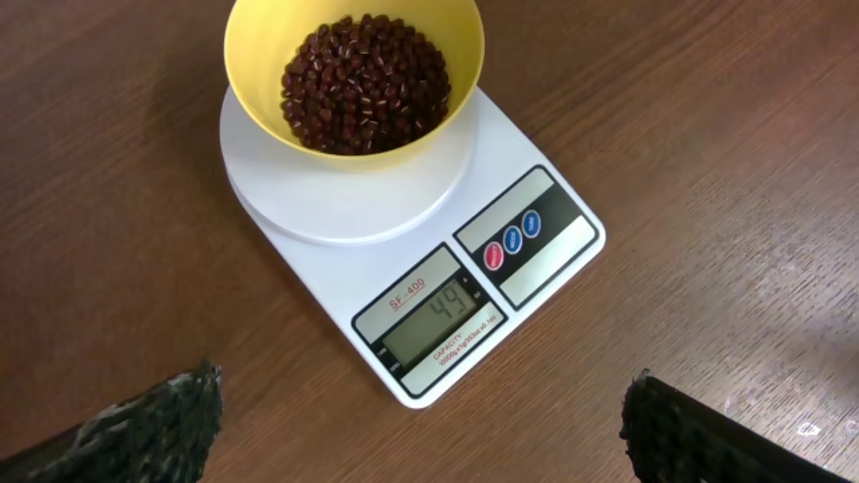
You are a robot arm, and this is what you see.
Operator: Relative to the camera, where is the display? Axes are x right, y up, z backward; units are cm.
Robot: -0.5, -4.8, -23.6
